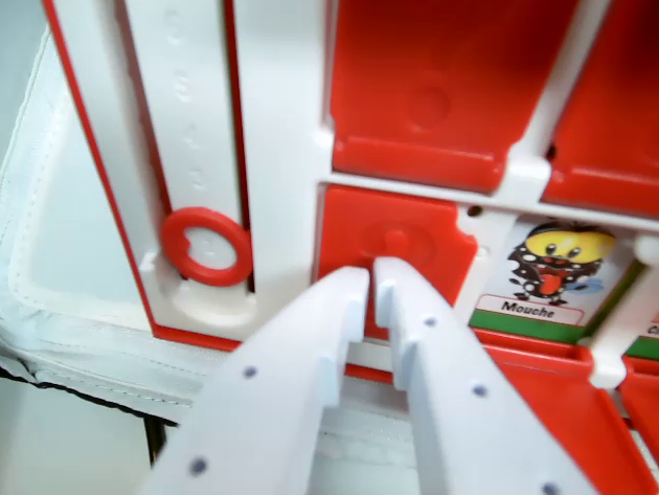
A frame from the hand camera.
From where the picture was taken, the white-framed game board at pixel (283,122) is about 56 mm away.
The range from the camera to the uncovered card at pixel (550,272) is 73 mm.
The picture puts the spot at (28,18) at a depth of 114 mm.
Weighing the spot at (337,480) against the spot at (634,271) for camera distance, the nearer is the spot at (634,271).
